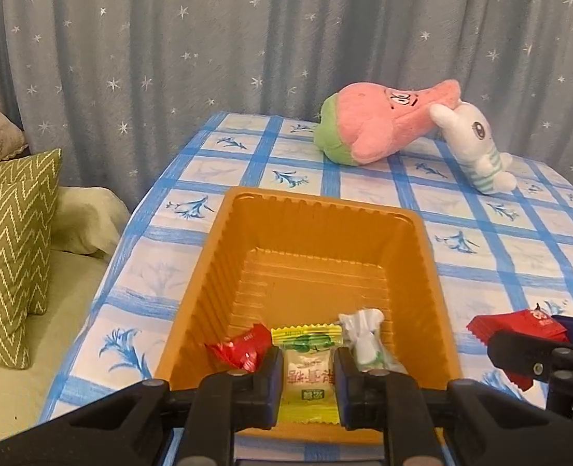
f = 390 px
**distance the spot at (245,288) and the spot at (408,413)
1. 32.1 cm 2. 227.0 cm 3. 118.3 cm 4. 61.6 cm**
1

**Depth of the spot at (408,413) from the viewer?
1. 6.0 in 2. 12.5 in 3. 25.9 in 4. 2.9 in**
4

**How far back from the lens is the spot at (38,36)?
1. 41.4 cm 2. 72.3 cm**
2

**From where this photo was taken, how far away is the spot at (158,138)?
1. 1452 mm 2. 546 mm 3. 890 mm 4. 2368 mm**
3

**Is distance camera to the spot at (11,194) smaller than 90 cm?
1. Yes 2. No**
1

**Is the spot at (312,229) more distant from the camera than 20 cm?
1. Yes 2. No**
1

